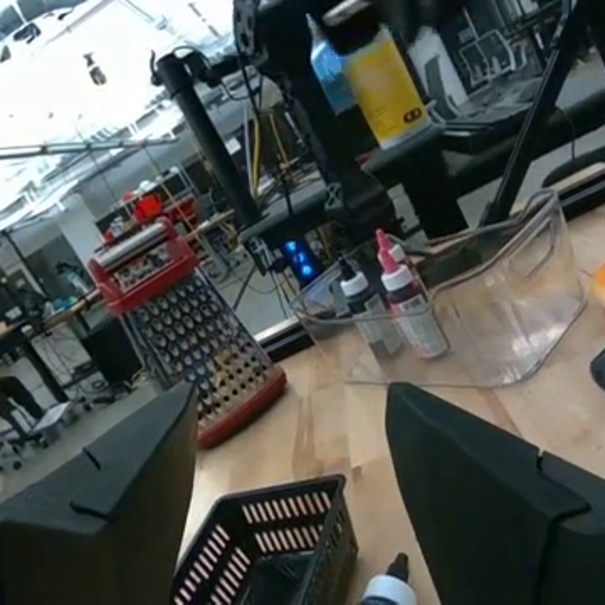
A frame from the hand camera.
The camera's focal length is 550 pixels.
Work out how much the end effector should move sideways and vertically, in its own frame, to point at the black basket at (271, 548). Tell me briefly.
Go 0.009 meters to the right and 0.247 meters down.
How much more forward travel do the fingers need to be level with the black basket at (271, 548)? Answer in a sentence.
For the fingertips to be even with the black basket at (271, 548), the arm must advance 0.217 meters.
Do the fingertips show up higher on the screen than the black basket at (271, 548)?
Yes.
